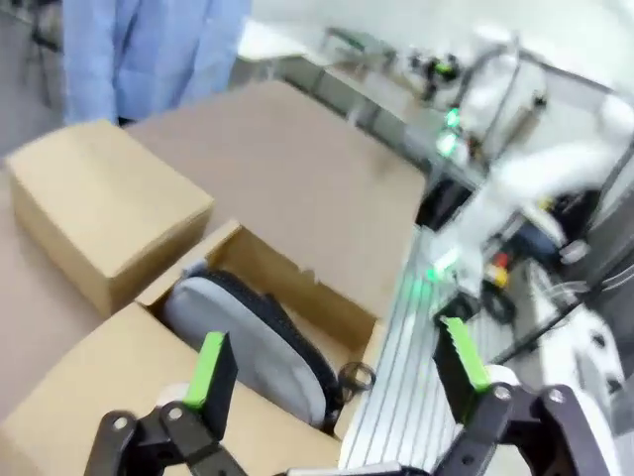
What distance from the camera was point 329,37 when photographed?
76.07 inches

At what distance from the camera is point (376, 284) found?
2.058ft

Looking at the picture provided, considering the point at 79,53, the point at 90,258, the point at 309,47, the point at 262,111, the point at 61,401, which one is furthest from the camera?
the point at 309,47

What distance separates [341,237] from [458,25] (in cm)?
294.8

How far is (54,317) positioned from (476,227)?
0.93 meters

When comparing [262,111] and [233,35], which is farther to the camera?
[262,111]

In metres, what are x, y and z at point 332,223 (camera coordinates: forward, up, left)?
(0.689, 0.038, -0.030)

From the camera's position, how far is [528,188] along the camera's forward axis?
77.5 cm

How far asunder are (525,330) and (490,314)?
129 mm

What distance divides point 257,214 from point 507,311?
2.735 ft

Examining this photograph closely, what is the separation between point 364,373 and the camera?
0.39m

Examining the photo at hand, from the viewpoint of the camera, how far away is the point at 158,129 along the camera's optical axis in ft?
2.10

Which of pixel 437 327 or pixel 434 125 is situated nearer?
pixel 437 327

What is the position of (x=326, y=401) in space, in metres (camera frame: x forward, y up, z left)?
(0.329, -0.155, -0.009)

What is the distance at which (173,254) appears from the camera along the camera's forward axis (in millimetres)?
426

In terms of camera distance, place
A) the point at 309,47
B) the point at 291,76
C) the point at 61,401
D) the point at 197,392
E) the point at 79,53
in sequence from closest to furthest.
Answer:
the point at 197,392
the point at 61,401
the point at 79,53
the point at 309,47
the point at 291,76

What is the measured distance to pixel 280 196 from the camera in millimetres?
673

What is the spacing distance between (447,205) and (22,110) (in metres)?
2.48

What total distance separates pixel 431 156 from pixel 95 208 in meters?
1.74

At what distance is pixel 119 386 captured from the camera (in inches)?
9.42

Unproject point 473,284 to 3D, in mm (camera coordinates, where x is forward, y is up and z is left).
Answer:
(965, -117, -450)

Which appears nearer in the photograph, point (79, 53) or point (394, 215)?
point (79, 53)

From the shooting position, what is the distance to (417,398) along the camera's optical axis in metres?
0.66
